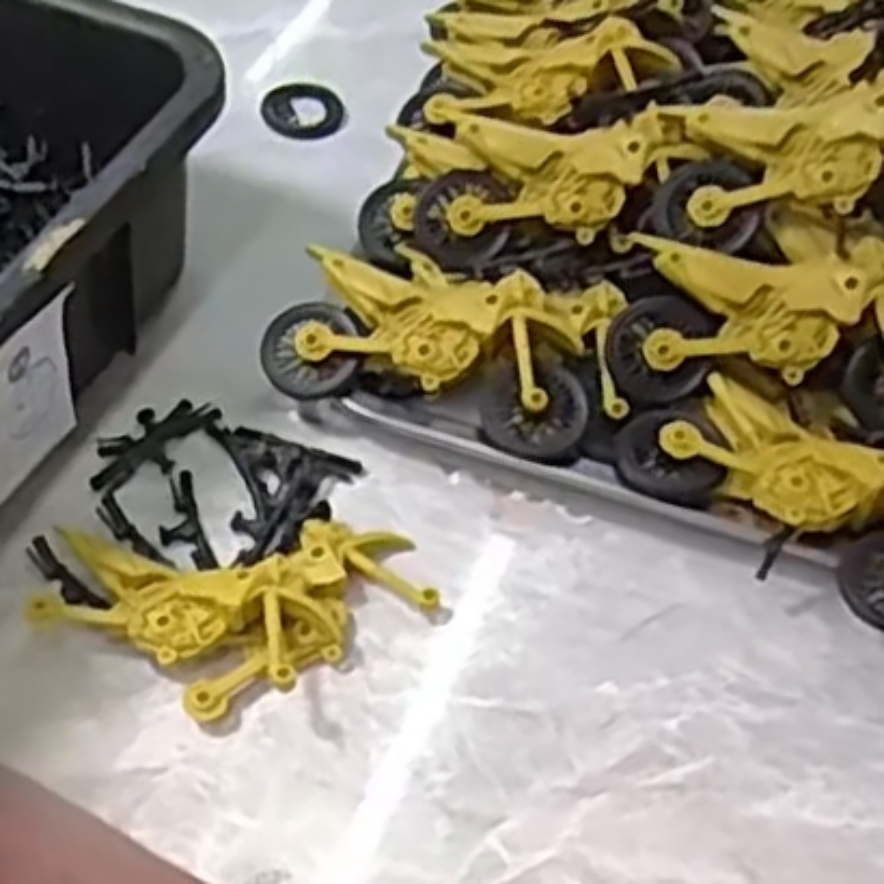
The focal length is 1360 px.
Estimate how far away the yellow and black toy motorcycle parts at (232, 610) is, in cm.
45.0
